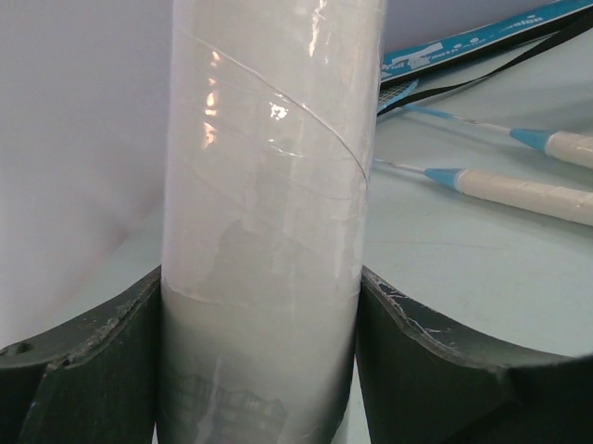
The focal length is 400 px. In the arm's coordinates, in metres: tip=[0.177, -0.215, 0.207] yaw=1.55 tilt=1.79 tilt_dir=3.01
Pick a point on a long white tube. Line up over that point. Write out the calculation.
Long white tube: at (277, 57)
Going straight down, the gripper lands: below the image
Gap right in the image ≈ 0.040 m
Gap up in the image ≈ -0.016 m (as if seen from straight overhead; perspective puts the point's pixel above the landing spot)
Image right, in the arm's axes = (cos(yaw), sin(yaw)) = (cos(1.55), sin(1.55)) = (0.021, 1.000)
Image up, in the arm's axes = (-sin(yaw), cos(yaw)) = (-1.000, 0.021)
Move = gap right · image right + gap up · image up = 0.040 · (0.021, 1.000) + (-0.016) · (-1.000, 0.021) = (0.017, 0.040) m
Goal = tip + move = (0.177, -0.215) + (0.017, 0.040) = (0.194, -0.175) m
Length of the move = √(0.017² + 0.040²) = 0.043 m
Already lined up (within 0.02 m)? 0.043 ≥ 0.02, so no
